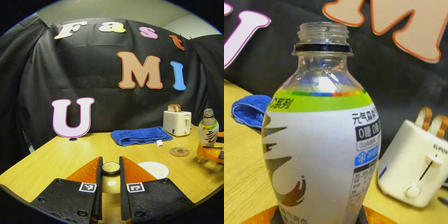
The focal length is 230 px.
The range from the camera to the spot at (373, 99) is 68.5 centimeters.
In camera coordinates, the spot at (350, 119) has a depth of 9.7 centimeters.
Checking the spot at (414, 28) against the spot at (325, 91), the farther from the camera turns out to be the spot at (414, 28).
